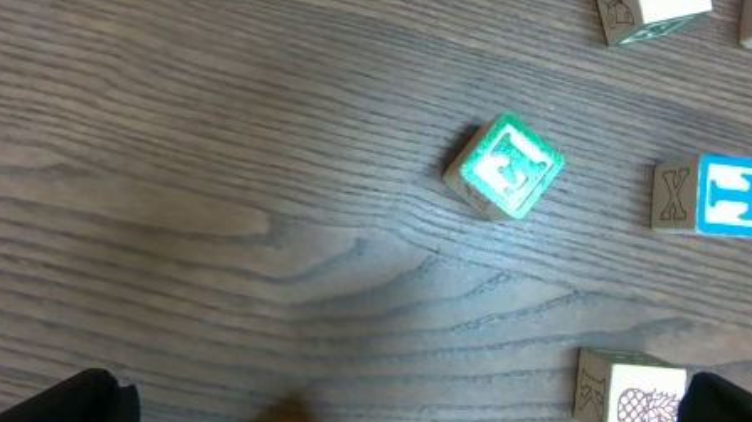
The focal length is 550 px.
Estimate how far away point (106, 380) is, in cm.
8.7
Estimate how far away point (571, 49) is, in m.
0.239
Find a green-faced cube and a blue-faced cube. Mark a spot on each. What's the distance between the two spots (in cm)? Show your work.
Green-faced cube: at (505, 168), depth: about 20.2 cm
Blue-faced cube: at (710, 189), depth: about 20.9 cm
Difference in the image plane: about 8.1 cm
Depth difference = 20.9 - 20.2 = 0.7 cm
Distance = sqrt(difference in the image plane^2 + depth difference^2) = sqrt(8.1^2 + 0.7^2) = 8.1 cm
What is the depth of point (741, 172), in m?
0.211
